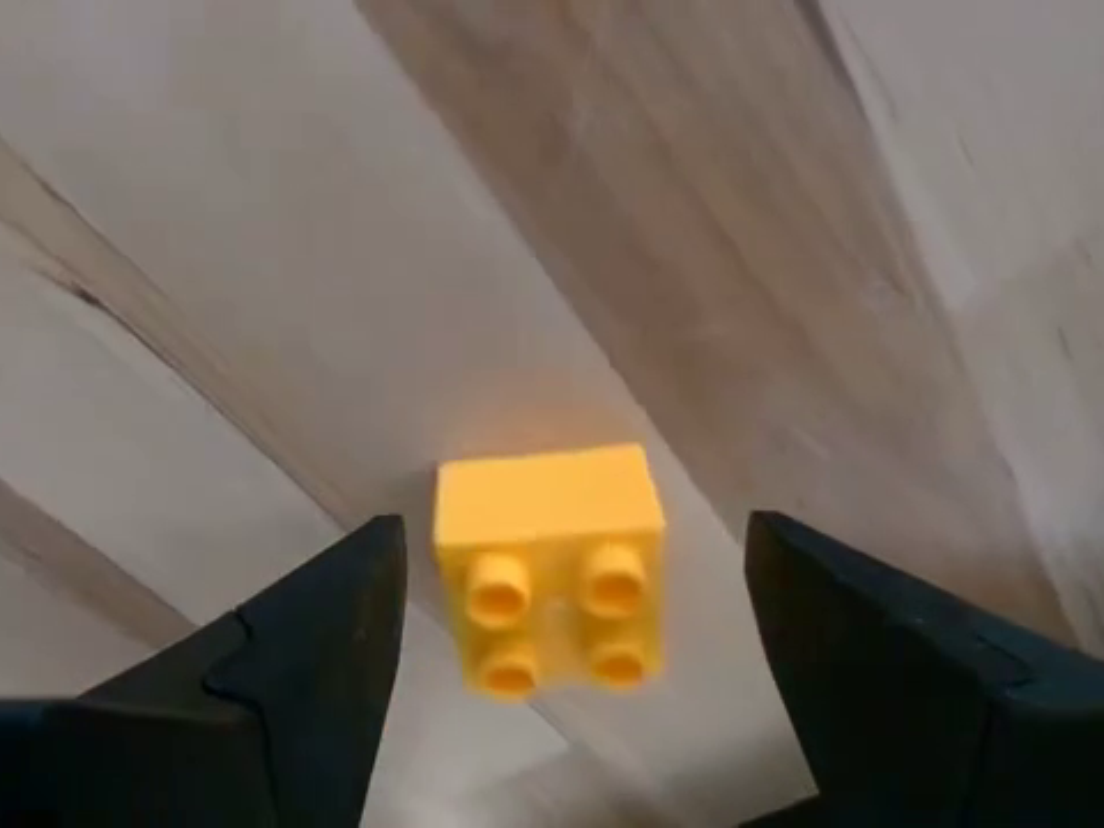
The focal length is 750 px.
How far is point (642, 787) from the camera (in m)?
0.172
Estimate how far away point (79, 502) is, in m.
0.122
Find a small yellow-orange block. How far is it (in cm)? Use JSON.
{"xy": [546, 571], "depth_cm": 10.3}
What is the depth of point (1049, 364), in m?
0.114
